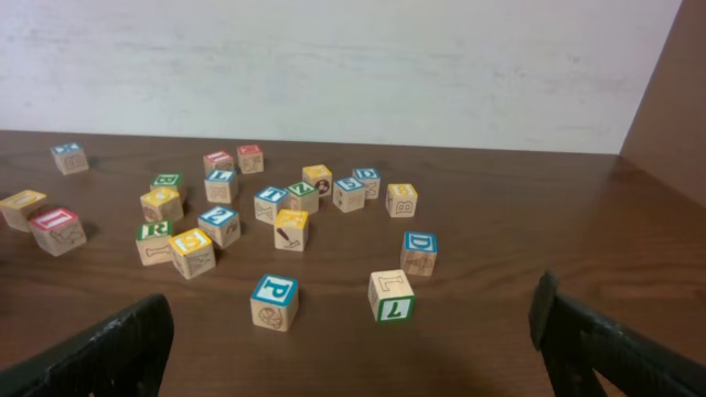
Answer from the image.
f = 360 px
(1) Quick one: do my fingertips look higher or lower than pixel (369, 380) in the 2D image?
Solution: Higher.
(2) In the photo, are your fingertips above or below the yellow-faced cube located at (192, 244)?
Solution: Below.
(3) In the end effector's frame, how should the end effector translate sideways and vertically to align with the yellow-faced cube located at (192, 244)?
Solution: Left by 14.3 cm; down by 10.1 cm.
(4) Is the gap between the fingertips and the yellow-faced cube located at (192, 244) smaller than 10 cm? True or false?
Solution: False.
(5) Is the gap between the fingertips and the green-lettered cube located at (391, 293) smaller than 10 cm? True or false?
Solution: False.
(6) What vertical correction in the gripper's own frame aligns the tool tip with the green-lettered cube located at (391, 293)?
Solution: Down by 11.9 cm.
